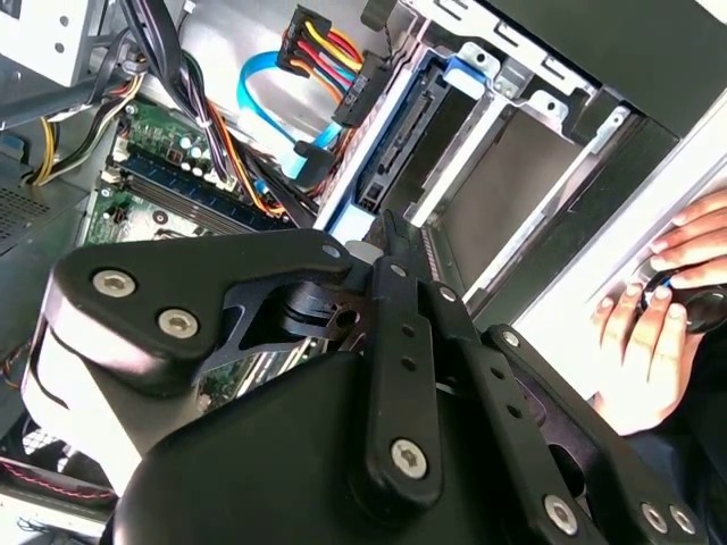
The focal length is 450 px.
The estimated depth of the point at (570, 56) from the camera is 0.16 meters.
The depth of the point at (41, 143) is 0.34 meters.
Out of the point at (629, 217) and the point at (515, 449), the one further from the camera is the point at (629, 217).
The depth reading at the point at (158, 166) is 0.33 meters.
